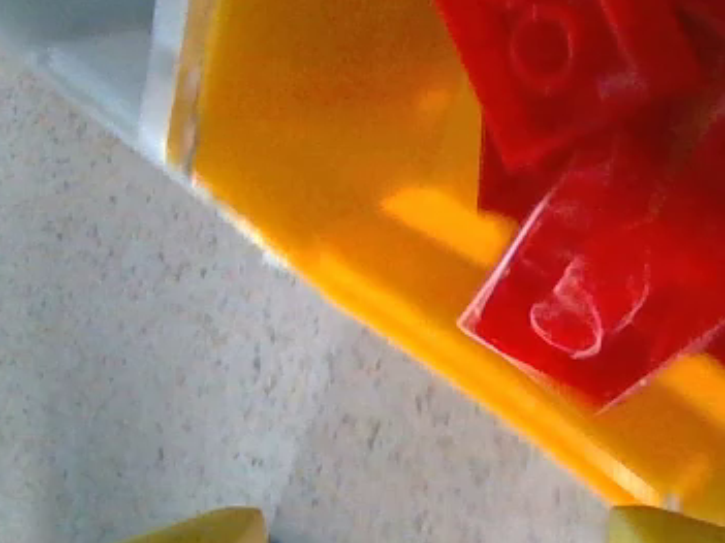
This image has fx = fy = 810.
Using depth, how far is the yellow-orange bin at (298, 52) from point (137, 11)?
(A) 19.3 in
(B) 9.9 in
(C) 37.8 in
(D) 5.1 in
D
how far away is the yellow-orange bin at (298, 52) from the camera in this shot
(A) 3.6 in
(B) 6.4 in
(C) 2.0 in
B
If you measured from the camera, how much farther would point (81, 269) be than point (410, 465)?
(A) 4.4 in
(B) 2.2 in
(C) 8.8 in
A
What's the camera's distance to point (137, 11)?
(A) 5.9 in
(B) 10.5 in
(C) 18.7 in
B
What is the distance between the camera and point (108, 502)?
(A) 32.2 in
(B) 15.1 in
(C) 3.3 in
(D) 7.1 in
B
How far would I have to move to get from point (395, 469) to point (410, 465) in a straight line?
0.3 in
hey which is further back, point (352, 114) or point (395, 469)
(A) point (352, 114)
(B) point (395, 469)
B
